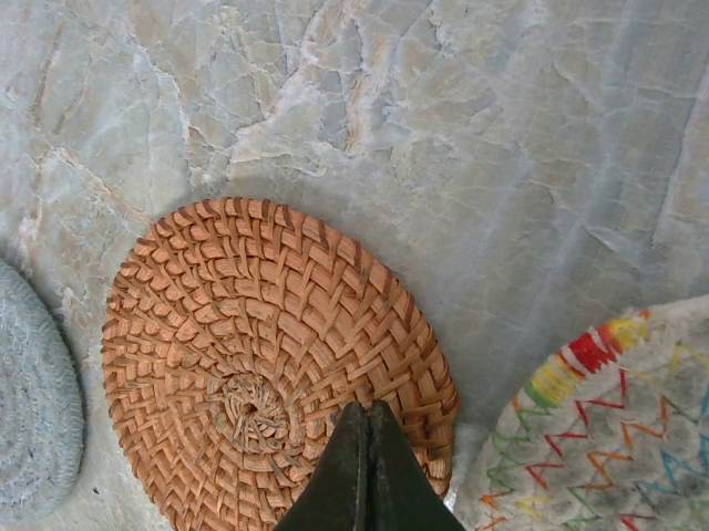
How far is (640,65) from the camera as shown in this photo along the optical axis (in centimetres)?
7.3

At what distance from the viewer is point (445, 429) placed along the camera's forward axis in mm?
93

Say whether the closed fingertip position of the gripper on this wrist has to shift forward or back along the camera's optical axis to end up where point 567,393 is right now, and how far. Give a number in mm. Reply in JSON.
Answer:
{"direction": "back", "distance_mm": 18}

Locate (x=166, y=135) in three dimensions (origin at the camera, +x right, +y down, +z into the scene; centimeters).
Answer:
(-5.1, -3.5, 11.6)

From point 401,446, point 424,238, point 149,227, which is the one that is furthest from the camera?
point 149,227

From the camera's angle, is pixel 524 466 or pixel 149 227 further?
pixel 149 227

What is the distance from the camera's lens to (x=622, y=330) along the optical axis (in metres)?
0.072

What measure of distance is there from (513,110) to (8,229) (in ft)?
0.547

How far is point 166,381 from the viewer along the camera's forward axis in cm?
12.3

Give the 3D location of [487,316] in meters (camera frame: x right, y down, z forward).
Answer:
(0.027, 0.010, 0.089)

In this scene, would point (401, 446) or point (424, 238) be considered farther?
point (424, 238)

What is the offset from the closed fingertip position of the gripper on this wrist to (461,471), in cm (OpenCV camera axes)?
(2.1, 1.1, 0.1)

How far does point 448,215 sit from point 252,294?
0.050 meters

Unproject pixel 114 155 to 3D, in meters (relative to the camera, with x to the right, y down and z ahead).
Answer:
(-0.071, -0.032, 0.124)

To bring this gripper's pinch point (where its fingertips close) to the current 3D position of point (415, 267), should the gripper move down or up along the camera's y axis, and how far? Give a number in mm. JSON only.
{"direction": "up", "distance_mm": 34}

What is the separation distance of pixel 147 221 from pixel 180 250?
0.058ft

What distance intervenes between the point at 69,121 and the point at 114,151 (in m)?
0.021

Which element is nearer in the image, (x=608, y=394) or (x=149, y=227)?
(x=608, y=394)

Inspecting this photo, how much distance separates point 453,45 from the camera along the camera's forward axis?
0.276 feet

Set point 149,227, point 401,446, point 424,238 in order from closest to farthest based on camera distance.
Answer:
point 401,446
point 424,238
point 149,227

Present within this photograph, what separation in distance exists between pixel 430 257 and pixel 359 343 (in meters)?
0.024

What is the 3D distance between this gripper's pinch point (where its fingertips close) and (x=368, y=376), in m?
0.010

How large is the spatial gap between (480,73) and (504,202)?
0.083 ft

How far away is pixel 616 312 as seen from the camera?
80 mm

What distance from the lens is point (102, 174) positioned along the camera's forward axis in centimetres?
12.7

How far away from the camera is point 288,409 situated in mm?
107

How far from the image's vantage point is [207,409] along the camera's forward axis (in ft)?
0.389
